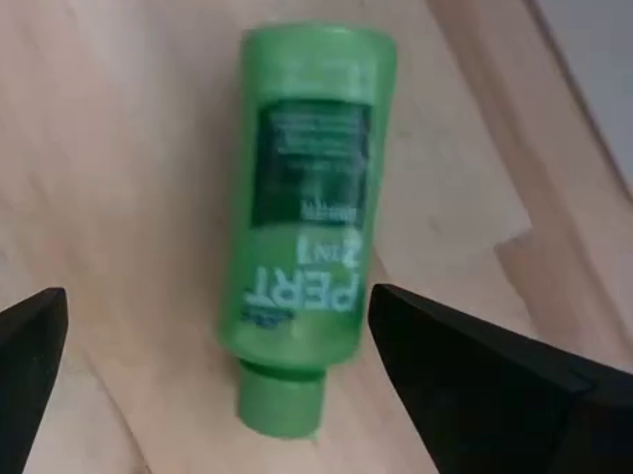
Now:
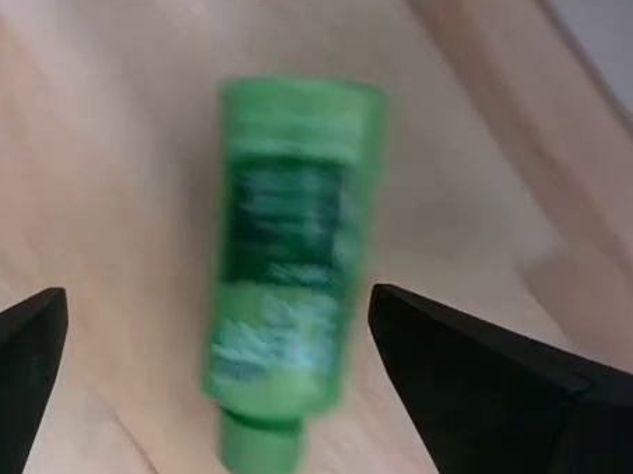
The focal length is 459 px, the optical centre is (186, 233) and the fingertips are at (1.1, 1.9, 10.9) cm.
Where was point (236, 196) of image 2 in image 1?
[264, 141]
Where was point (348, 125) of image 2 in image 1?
[368, 69]
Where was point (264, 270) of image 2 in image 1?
[296, 211]
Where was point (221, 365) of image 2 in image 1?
[249, 313]
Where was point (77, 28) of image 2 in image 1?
out of view
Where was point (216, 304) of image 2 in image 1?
[239, 252]
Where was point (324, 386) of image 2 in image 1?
[351, 333]
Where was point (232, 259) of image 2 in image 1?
[256, 205]
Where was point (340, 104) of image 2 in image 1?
[362, 48]
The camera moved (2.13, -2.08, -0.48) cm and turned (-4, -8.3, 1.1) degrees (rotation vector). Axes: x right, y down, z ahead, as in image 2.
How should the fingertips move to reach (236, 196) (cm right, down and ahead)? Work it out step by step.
Same point in image 1: (264, 141)
Lens distortion: small
With the camera's turn undone = (264, 141) rotated by (4, 8.3, -1.1) degrees = (334, 101)
Shift in x = 334 − 236 = 98 px
Pixels from centre = 334 − 186 = 148 px
Depth = (focal length × move right − pixels from centre × move ahead) ÷ shift = (459 × 2.13 − 148 × (-0.48)) ÷ 98 = (977.67 − (-71.04)) ÷ 98 = 1048.71 ÷ 98 = 10.7 cm
Right of the camera = (x − centre x) × depth ÷ focal length = (236 − 186) × 10.7 ÷ 459 = 1.2 cm
Down from the camera = (y − centre y) × depth ÷ focal length = (196 − 233) × 10.7 ÷ 459 = -0.9 cm
Offset = (right, down, depth) − fingertips = (1.2, -0.9, 10.7) − (1.1, 1.9, 10.9) = (0.1, -2.8, -0.2) cm
Between the fingers? no
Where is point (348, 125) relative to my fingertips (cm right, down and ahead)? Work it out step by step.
Same point in image 1: (368, 69)
Lens distortion: small
With the camera's turn undone = (368, 69) rotated by (4, 8.3, -1.1) degrees = (453, 14)
Shift in y = 14 − 125 = -111 px
Pixels from centre = 14 − 233 = -219 px
Depth = (focal length × move down − pixels from centre × move ahead) ÷ shift = (459 × (-2.08) − (-219) × (-0.48)) ÷ (-111) = (-954.72 − 105.12) ÷ (-111) = -1059.84 ÷ (-111) = 9.5 cm
Right of the camera = (x − centre x) × depth ÷ focal length = (348 − 186) × 9.5 ÷ 459 = 3.4 cm
Down from the camera = (y − centre y) × depth ÷ focal length = (125 − 233) × 9.5 ÷ 459 = -2.2 cm
Offset = (right, down, depth) − fingertips = (3.4, -2.2, 9.5) − (1.1, 1.9, 10.9) = (2.3, -4.1, -1.4) cm
Between the fingers? no
